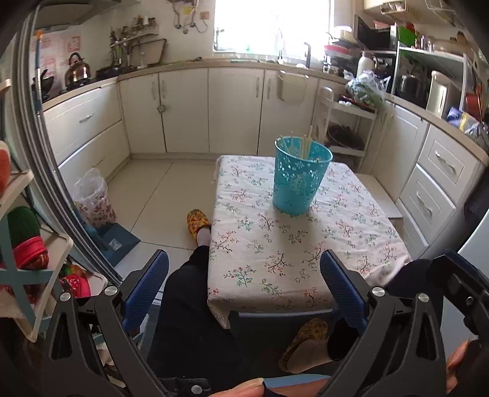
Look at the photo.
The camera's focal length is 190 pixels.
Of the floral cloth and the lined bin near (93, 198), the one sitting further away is the lined bin.
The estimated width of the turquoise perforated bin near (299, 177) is eleven centimetres.
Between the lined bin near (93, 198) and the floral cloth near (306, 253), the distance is ninety-seven centimetres.
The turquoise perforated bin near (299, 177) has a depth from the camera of thirty-eight centimetres.
